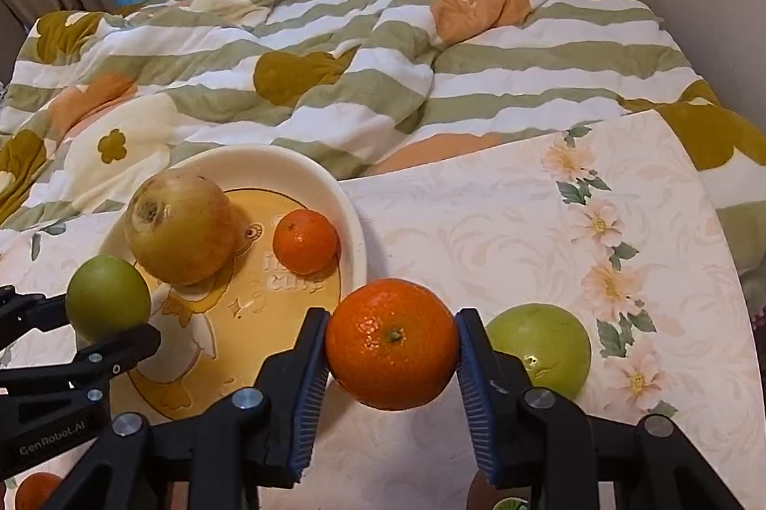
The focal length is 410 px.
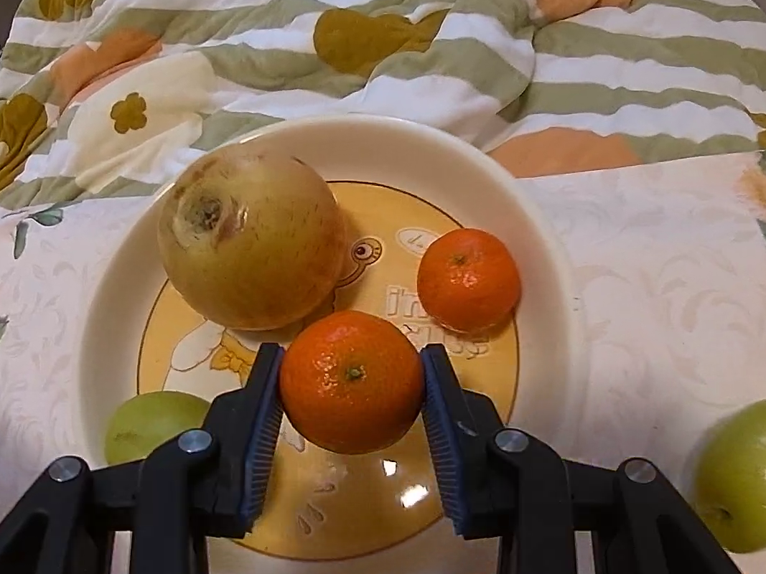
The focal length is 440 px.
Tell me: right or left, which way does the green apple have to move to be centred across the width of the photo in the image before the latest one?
Left

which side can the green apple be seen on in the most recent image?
Left

